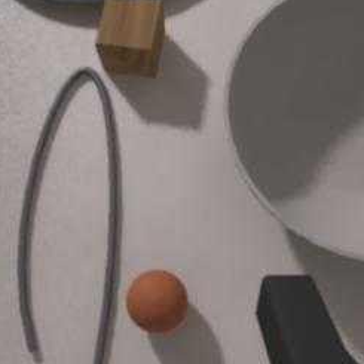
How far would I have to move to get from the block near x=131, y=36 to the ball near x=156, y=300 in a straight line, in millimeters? about 192 millimeters
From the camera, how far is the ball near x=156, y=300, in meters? about 0.297 meters
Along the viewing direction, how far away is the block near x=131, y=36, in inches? about 13.6 inches
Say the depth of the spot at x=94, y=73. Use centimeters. about 37.9 centimeters
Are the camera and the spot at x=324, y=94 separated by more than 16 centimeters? yes
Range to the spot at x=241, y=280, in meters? about 0.342 meters
